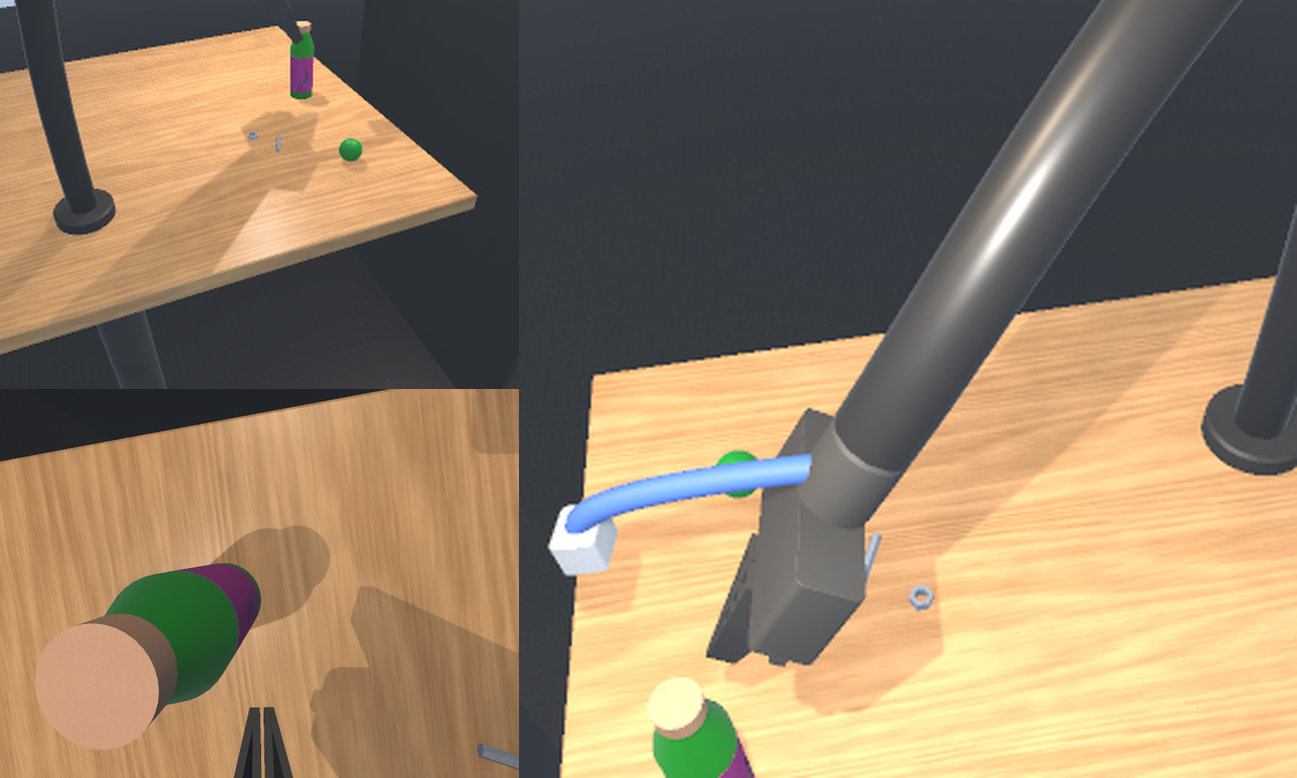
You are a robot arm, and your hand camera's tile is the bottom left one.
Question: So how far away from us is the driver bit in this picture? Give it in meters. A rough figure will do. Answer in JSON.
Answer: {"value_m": 0.22}

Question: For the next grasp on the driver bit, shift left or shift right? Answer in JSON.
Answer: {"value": "right"}

